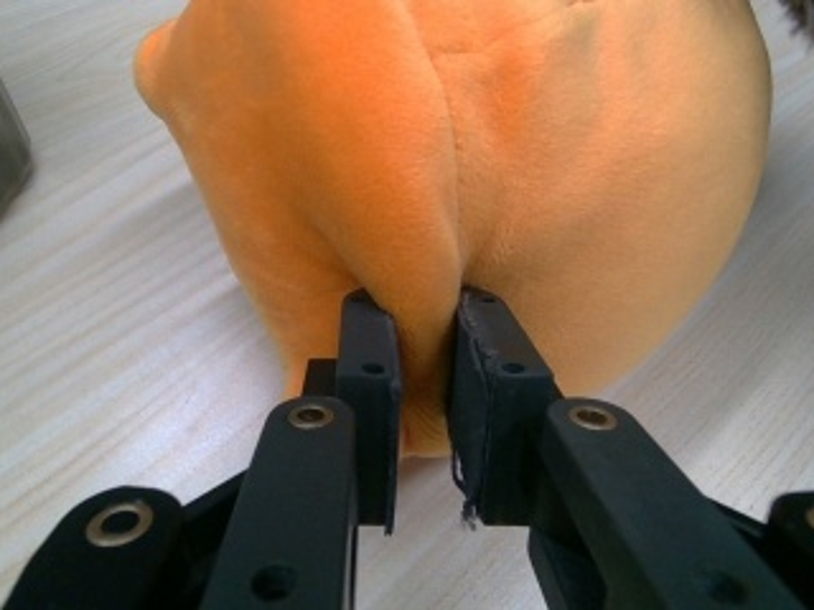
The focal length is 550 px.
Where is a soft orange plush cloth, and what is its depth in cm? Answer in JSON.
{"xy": [504, 146], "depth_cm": 11.3}
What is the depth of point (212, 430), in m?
0.151
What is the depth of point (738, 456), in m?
0.147
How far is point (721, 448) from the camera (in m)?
0.148
